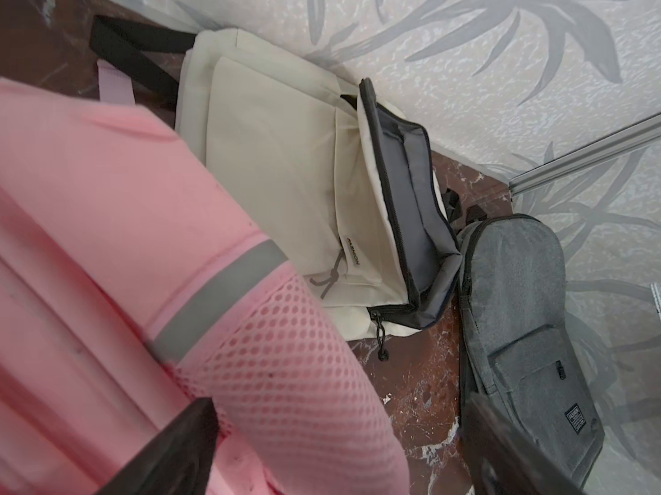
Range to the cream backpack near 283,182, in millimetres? I'd say 341 mm.
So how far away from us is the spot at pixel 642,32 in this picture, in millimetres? Roughly 393 mm from the viewpoint.
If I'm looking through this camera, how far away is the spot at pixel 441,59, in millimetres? It's roughly 435 mm from the lens.
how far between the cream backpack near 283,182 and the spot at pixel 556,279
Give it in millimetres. I get 571 mm.
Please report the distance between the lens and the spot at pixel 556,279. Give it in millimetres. I'd say 585 mm.
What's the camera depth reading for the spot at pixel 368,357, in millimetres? Roughly 392 mm from the viewpoint.
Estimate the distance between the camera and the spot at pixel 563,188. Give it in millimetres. 673 mm, roughly.
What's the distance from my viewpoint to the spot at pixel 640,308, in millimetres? Approximately 546 mm.
